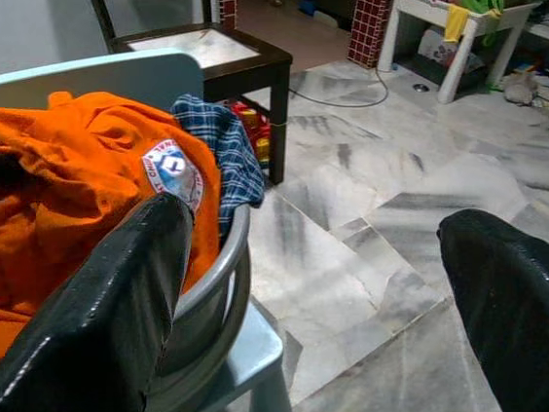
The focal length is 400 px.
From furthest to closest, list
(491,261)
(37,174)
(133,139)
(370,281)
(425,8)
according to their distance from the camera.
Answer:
(425,8) → (370,281) → (133,139) → (37,174) → (491,261)

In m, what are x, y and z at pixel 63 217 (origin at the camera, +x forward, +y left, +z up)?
(0.293, 0.155, -0.009)

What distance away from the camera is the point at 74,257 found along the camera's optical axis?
0.301m

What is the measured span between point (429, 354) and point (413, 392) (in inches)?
4.10

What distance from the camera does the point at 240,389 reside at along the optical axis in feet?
1.891

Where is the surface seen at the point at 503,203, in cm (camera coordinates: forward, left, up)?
(127.3, -75.7, 0.9)

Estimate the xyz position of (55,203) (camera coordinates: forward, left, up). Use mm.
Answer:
(296, 162, 2)

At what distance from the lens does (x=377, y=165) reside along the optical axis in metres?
1.398

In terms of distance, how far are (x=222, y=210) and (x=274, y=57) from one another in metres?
0.761

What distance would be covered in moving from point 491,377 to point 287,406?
2.446 feet

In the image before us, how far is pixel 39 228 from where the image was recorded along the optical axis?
0.946 feet

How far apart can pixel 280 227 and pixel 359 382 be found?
1.586 feet

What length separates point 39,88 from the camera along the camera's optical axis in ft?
1.595

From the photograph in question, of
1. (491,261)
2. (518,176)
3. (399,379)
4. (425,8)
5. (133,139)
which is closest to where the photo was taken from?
(491,261)

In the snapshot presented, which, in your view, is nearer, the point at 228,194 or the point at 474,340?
the point at 474,340

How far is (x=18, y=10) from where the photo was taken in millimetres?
1052

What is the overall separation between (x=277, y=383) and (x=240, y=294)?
0.942 feet

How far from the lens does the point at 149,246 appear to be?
0.073 meters

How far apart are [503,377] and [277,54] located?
3.598 ft

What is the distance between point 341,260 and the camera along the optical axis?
1084mm

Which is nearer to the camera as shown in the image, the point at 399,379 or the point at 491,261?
the point at 491,261

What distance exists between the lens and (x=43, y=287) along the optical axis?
300mm
